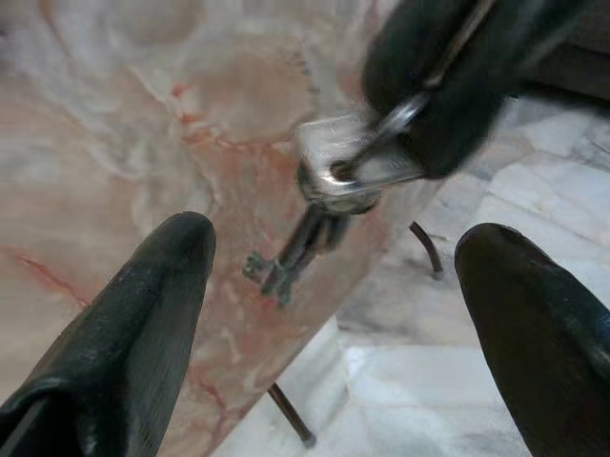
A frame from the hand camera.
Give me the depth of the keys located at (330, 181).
The keys located at (330, 181) is at a depth of 0.079 meters.
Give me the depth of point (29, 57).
Point (29, 57) is at a depth of 0.215 meters.
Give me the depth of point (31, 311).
Point (31, 311) is at a depth of 0.276 meters.
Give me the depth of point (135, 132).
Point (135, 132) is at a depth of 0.275 meters.
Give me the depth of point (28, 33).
Point (28, 33) is at a depth of 0.210 meters.
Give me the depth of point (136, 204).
Point (136, 204) is at a depth of 0.299 meters.
